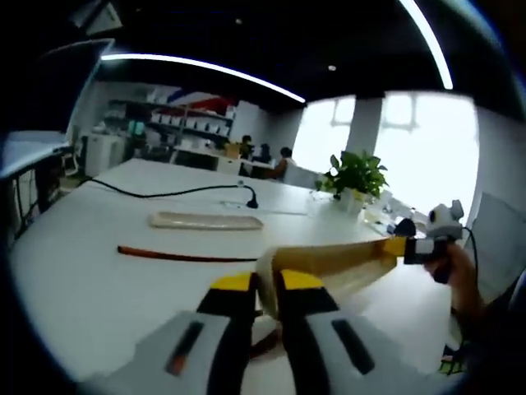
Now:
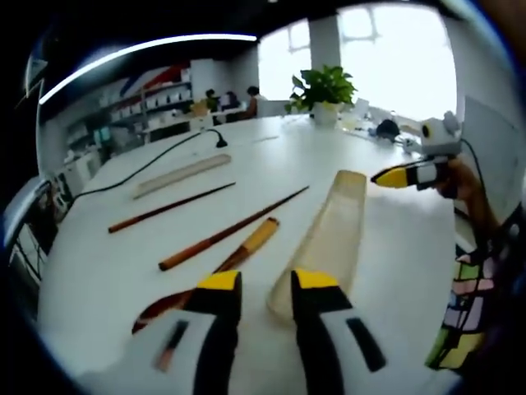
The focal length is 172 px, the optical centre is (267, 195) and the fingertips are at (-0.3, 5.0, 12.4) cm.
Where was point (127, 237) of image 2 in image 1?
[136, 271]
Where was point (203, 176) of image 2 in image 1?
[229, 236]
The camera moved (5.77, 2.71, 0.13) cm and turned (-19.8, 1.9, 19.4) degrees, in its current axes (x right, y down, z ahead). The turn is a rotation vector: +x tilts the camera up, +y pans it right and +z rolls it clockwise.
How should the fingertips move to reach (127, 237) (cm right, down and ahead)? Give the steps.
In image 1: (136, 271)
Lens distortion: too large to triangulate
Estimated depth ≈ 17.1 cm
Right of the camera ≈ -19.1 cm
Down from the camera ≈ 5.7 cm
From the fingertips = (right, down, depth) - fingertips = (-19.1, 5.7, 17.1) - (-0.3, 5.0, 12.4) = (-18.8, 0.7, 4.7) cm
Between the fingers? no
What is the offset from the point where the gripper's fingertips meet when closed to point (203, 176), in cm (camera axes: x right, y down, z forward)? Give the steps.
In image 1: (229, 236)
Lens distortion: too large to triangulate
Estimated depth ≈ 32.0 cm
Right of the camera ≈ -12.7 cm
Down from the camera ≈ -3.8 cm
From the fingertips = (right, down, depth) - fingertips = (-12.7, -3.8, 32.0) - (-0.3, 5.0, 12.4) = (-12.4, -8.8, 19.6) cm
Between the fingers? no
